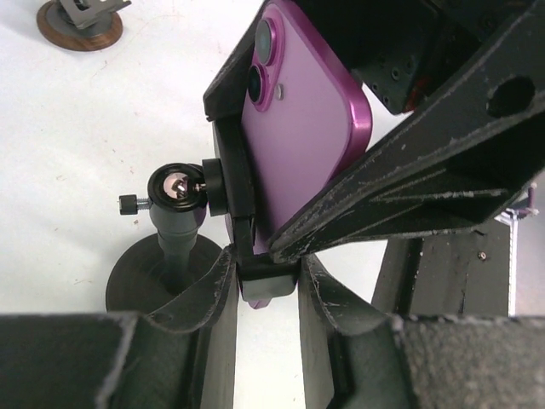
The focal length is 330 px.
Looking through the camera, the surface at (333, 105) is about 10 centimetres away.
The range from the camera to the surface at (411, 125) is 9 centimetres.
The distance from the camera to the black phone stand near (177, 189) minus the distance to the purple phone near (303, 129) comes out to 5 centimetres.
